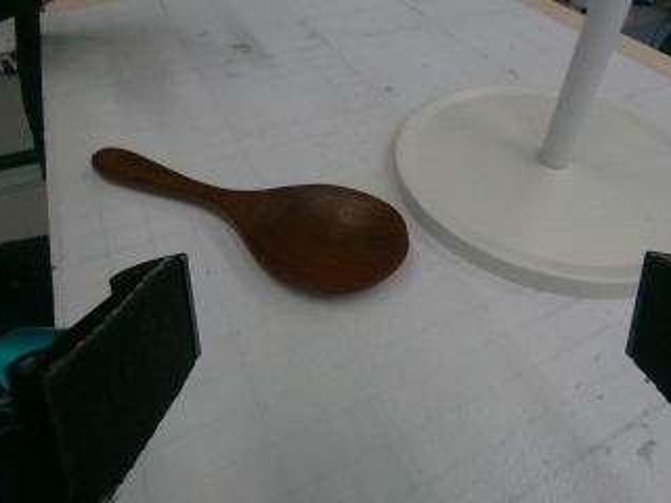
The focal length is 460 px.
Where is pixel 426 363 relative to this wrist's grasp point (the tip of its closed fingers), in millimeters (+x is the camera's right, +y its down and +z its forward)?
(25, 44, 90)

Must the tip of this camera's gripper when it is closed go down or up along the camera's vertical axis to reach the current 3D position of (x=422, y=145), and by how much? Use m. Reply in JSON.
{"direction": "up", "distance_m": 0.077}

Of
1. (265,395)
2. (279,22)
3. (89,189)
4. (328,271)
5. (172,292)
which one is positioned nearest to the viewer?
(172,292)

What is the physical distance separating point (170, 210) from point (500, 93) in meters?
0.26

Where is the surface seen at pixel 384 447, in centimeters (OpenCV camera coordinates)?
(1.9, 7.6, 17.7)

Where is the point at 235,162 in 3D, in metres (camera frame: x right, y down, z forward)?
(-0.066, -0.060, 0.310)

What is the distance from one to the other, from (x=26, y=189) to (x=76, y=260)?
1292 millimetres

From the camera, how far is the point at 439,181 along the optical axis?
0.891 feet

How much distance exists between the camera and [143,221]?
27.4 cm

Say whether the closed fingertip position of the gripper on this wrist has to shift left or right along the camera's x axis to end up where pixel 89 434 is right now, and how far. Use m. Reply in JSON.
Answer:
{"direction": "left", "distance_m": 0.048}

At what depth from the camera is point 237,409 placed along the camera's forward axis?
18.9 centimetres

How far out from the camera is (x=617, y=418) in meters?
0.18

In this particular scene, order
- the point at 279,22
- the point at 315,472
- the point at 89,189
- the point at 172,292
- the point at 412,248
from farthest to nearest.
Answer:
1. the point at 279,22
2. the point at 89,189
3. the point at 412,248
4. the point at 315,472
5. the point at 172,292

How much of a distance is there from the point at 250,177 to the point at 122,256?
9.1cm

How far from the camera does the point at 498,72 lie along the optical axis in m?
0.40

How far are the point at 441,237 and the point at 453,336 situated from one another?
0.205ft

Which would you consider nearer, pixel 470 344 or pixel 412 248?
pixel 470 344

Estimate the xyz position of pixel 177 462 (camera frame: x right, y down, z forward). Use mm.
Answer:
(-60, 80, 176)

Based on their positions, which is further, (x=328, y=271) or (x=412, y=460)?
(x=328, y=271)

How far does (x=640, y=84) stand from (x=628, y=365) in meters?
0.30

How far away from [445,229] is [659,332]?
0.550ft

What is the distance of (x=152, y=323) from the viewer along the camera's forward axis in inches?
3.02

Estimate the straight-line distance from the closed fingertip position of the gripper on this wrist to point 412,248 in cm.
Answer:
14.4

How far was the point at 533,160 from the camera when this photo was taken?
28.6 centimetres

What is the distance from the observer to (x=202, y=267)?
0.809 ft

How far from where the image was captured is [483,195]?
0.26 m

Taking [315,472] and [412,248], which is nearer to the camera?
[315,472]
